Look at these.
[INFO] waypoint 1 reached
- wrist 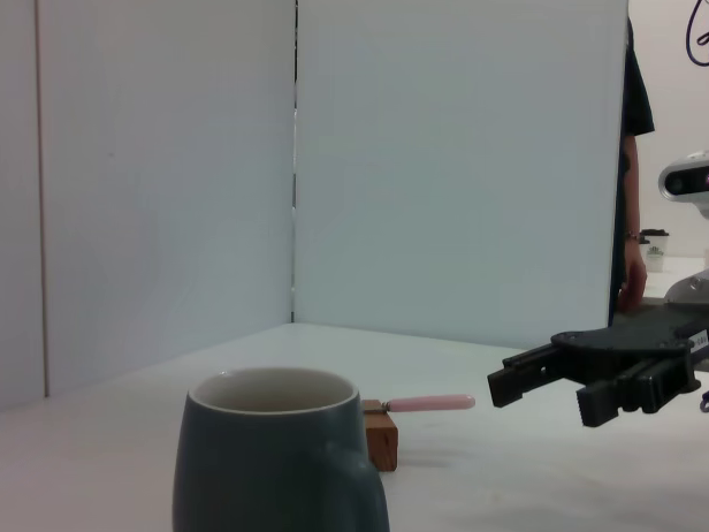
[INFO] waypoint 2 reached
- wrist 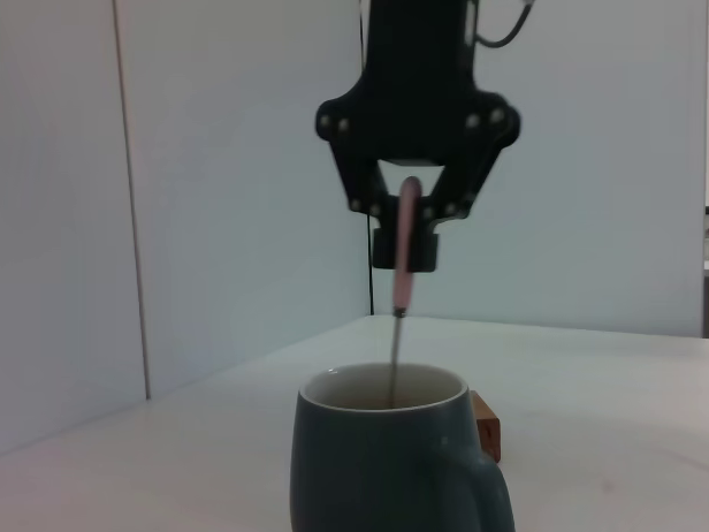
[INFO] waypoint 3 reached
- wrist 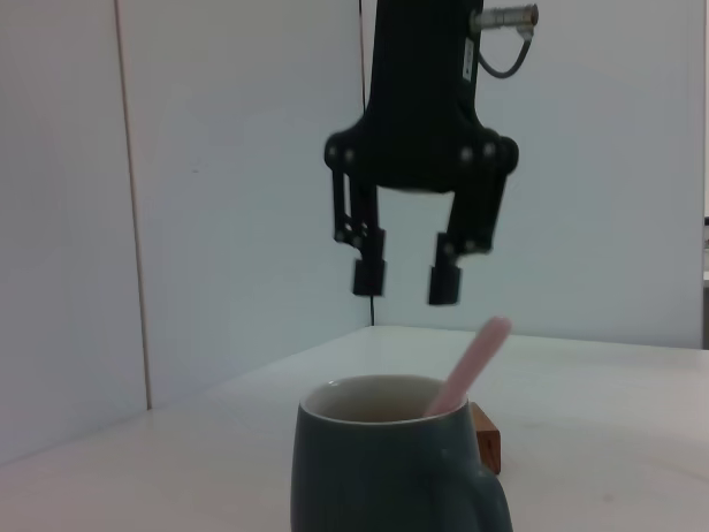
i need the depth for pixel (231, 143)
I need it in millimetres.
746
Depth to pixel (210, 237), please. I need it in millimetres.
721
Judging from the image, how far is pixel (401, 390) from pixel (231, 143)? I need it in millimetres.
455
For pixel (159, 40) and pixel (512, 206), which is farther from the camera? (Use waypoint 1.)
pixel (512, 206)
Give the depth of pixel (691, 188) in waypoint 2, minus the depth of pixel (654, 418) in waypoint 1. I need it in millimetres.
187
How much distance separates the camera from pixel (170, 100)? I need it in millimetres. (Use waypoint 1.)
749
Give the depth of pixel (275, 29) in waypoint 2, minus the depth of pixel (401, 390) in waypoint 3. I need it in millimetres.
440
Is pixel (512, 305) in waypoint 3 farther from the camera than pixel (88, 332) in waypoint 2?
Yep.
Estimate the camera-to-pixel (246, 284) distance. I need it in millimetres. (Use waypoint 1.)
908
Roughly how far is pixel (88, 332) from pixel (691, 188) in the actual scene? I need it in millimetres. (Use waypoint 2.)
655
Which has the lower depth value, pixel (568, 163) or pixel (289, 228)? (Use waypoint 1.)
pixel (568, 163)
